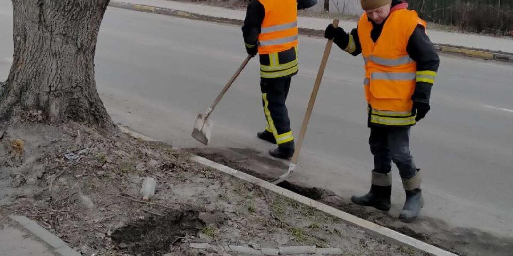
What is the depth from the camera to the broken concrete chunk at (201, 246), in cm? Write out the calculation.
Edge pixels: (189, 246), (210, 246)
Actual size across the line of sight ≈ 13.0 cm
Size in the image = 210 - 189 = 21 px
Focal length ≈ 540 px
Depth = focal length * actual size / size in the image = 540 * 13.0 / 21 = 334.3 cm
